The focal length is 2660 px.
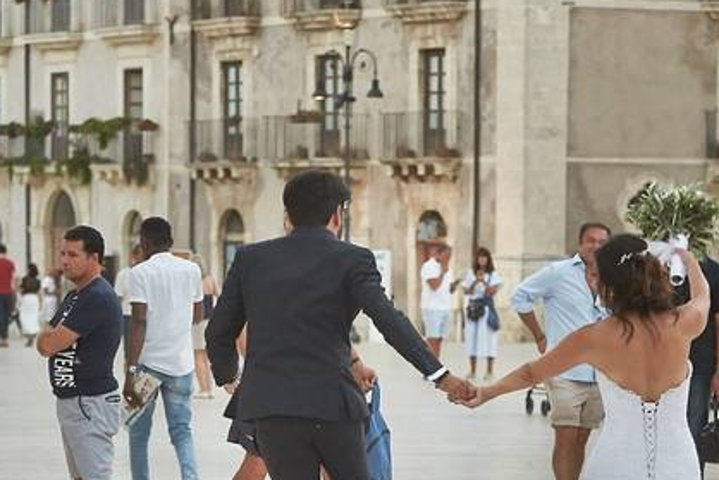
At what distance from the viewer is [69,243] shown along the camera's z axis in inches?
485

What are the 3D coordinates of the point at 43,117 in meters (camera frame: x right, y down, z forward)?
(-6.43, -2.49, 54.62)

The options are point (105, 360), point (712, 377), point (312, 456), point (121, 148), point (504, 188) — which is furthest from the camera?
point (121, 148)

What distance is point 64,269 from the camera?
12337 millimetres

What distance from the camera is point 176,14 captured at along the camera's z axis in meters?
51.0

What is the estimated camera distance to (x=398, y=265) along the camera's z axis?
46.1 meters

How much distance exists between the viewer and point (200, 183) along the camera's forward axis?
50211 mm

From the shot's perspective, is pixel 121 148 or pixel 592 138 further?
pixel 121 148

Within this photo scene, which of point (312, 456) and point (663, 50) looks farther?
point (663, 50)

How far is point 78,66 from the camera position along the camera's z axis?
5383 centimetres

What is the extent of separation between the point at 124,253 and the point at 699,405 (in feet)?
123

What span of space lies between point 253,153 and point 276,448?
39.4 meters

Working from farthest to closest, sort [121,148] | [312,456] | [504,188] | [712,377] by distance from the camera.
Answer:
[121,148] → [504,188] → [712,377] → [312,456]

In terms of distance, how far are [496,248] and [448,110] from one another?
268cm

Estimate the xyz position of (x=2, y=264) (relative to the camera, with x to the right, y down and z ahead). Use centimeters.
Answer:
(-566, 38, 4254)

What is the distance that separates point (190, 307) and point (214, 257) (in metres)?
35.4

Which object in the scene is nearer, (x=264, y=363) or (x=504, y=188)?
(x=264, y=363)

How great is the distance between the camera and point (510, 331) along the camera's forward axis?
43.4 m

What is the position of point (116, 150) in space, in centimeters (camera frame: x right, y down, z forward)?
(-477, -176, 5248)

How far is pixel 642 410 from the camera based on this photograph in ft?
28.4

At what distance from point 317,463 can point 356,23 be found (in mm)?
37369

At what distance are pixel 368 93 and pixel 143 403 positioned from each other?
27.2 m

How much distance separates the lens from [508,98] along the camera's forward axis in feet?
143
